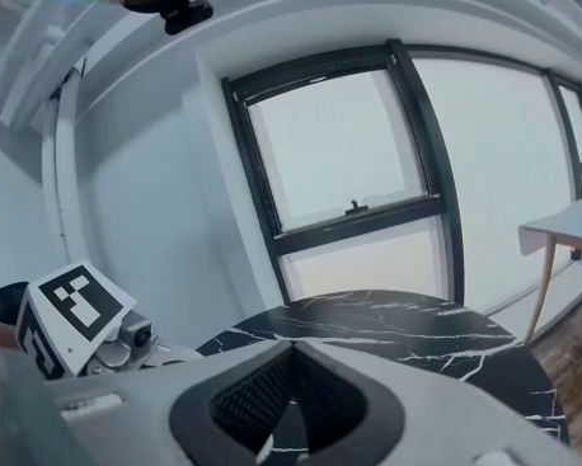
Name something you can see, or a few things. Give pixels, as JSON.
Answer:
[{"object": "window", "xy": [348, 160]}]

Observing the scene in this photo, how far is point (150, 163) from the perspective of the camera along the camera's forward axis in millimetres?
655

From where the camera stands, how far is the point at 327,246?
96.4 centimetres

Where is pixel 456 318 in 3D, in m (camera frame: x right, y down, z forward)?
(0.367, 0.183, 0.318)

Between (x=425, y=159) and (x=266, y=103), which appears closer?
(x=425, y=159)

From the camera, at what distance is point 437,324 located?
32.8 cm

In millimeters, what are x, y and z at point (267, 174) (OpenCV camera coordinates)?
(-120, -299, 957)

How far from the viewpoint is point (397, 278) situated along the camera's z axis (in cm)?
95.0

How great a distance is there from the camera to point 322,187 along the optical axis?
3.137 feet

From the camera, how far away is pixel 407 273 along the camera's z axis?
940 mm

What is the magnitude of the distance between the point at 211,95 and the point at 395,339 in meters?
1.011

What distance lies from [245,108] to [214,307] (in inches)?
37.04

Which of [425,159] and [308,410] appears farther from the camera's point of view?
[425,159]

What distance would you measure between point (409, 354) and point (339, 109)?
3.442 ft

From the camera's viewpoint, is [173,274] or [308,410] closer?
[308,410]

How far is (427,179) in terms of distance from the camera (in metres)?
0.826

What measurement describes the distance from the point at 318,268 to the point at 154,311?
2.736ft

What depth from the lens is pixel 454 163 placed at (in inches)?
32.16
